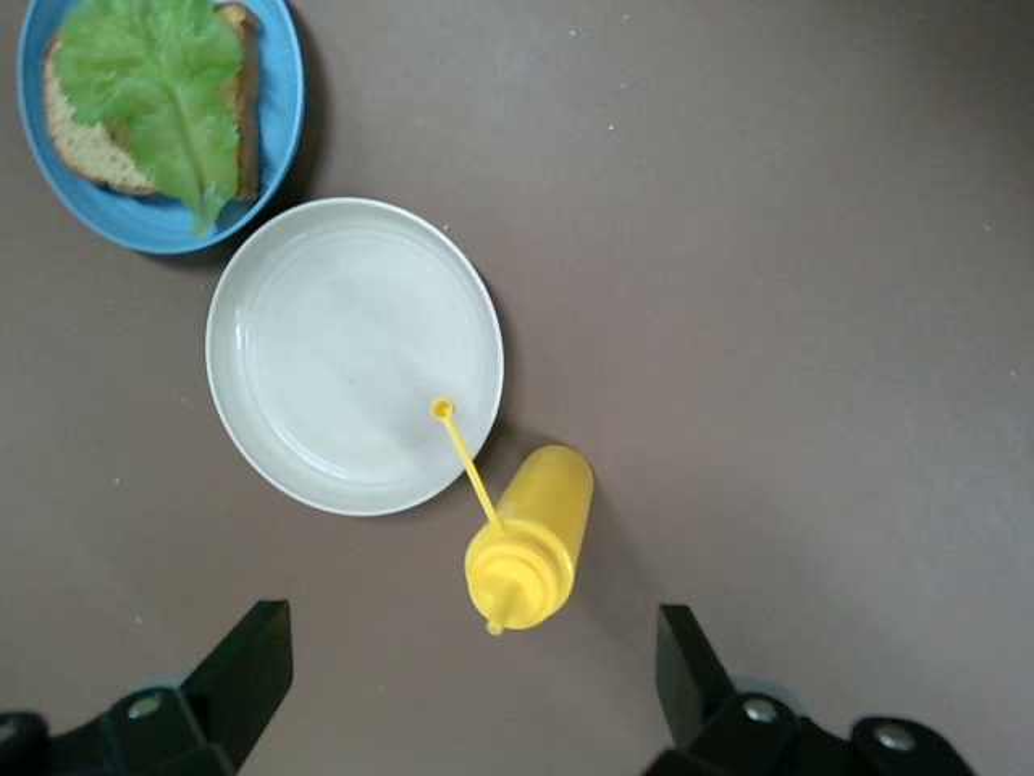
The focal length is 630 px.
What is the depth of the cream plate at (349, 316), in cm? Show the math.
Physical size ≈ 19.8 cm
Edge pixels: (355, 199), (355, 514)
Apparent size = 514 - 199 = 315 px
Depth = focal length × physical size / apparent size = 630 × 19.8 / 315 = 39.6 cm
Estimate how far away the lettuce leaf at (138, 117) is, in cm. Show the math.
Physical size ≈ 9.8 cm
Edge pixels: (75, 117), (233, 117)
Apparent size = 233 - 75 = 158 px
Depth = focal length × physical size / apparent size = 630 × 9.8 / 158 = 39.1 cm
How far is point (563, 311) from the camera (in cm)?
38.6
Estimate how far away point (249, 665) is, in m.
0.126
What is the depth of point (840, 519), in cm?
37.5
